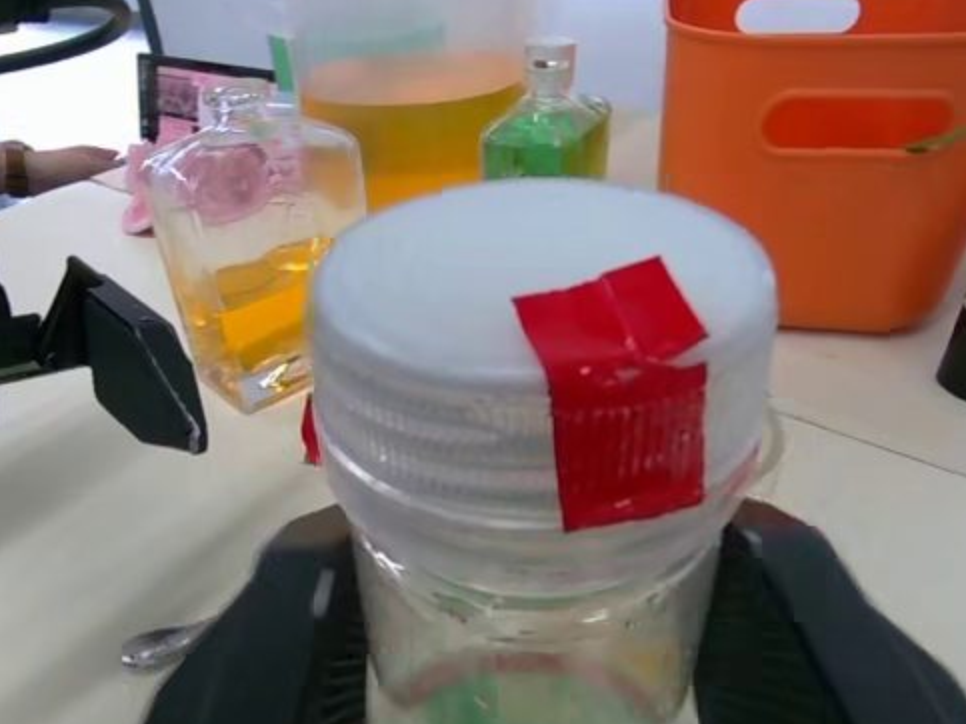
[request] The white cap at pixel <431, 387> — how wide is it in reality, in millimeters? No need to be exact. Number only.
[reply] 37
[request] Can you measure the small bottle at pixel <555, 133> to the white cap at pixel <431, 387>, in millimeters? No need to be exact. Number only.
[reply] 437
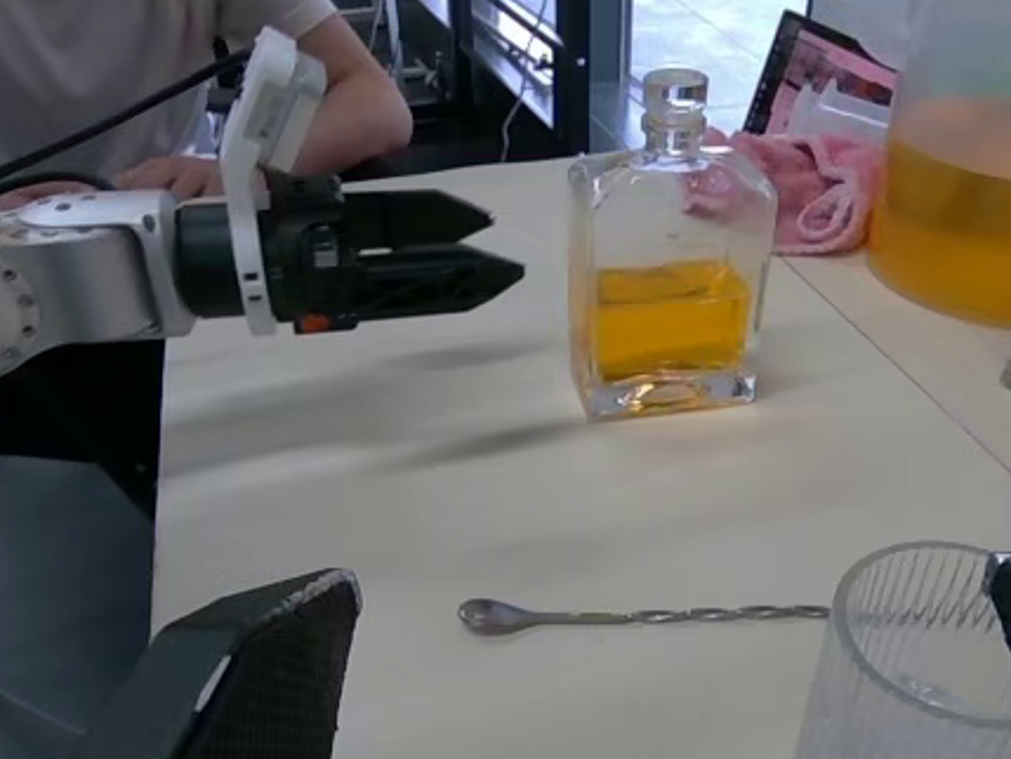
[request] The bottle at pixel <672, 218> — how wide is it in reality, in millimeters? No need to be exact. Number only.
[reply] 93
